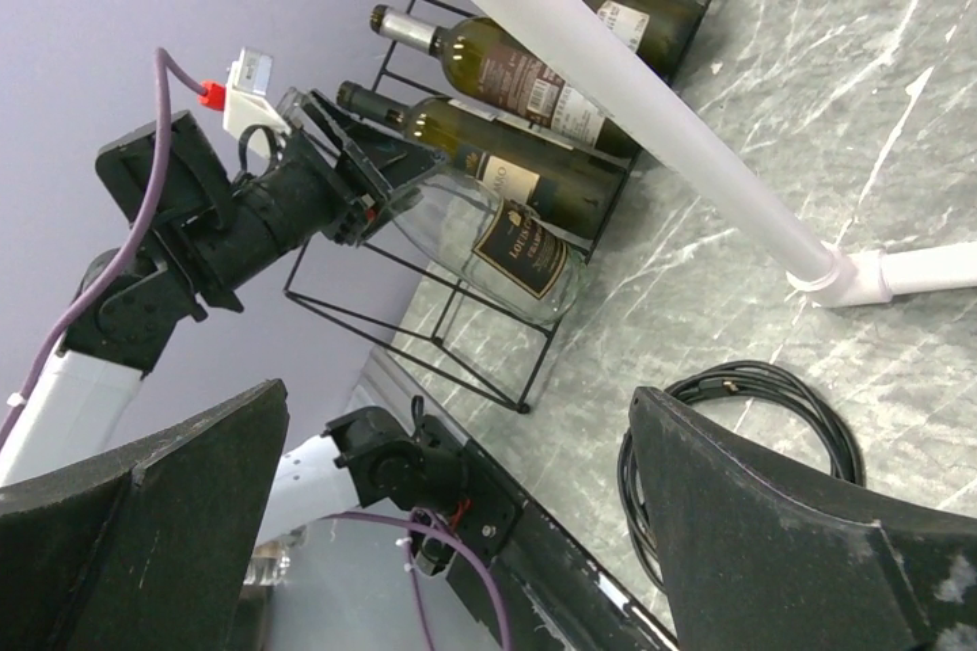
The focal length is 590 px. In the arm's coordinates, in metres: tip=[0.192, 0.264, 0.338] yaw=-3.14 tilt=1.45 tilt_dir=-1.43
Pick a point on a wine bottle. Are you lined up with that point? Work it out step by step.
Wine bottle: pixel (558, 179)
Going straight down, the gripper lands at: (901, 538)
Error right in the picture ≈ -0.147 m
Error up in the picture ≈ 0.316 m
Picture right, in the arm's axes = (cos(yaw), sin(yaw)) = (cos(-3.14), sin(-3.14)) = (-1.000, -0.002)
Picture up, in the arm's axes = (-sin(yaw), cos(yaw)) = (0.002, -1.000)
Move = error right * picture right + error up * picture up = -0.147 * (-1.000, -0.002) + 0.316 * (0.002, -1.000) = (0.148, -0.316) m
New position = tip + move = (0.192, 0.264) + (0.148, -0.316) = (0.340, -0.052) m
Length of the move = sqrt(0.148^2 + (-0.316)^2) = 0.349 m
Lined up (within 0.02 m)? 0.349 >= 0.02, so no
